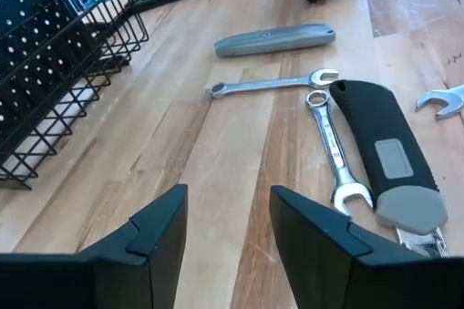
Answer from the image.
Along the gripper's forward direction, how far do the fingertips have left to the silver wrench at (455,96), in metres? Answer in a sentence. The approach-axis offset between the TCP and the silver wrench at (455,96) is 0.108 metres.
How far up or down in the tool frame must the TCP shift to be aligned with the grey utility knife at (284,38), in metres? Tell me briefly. It's 0.058 metres up.
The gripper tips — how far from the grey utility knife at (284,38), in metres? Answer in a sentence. Right now, the grey utility knife at (284,38) is 0.270 metres from the gripper tips.
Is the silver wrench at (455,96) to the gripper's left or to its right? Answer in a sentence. To bring the tool in line with the silver wrench at (455,96), nudge it right.
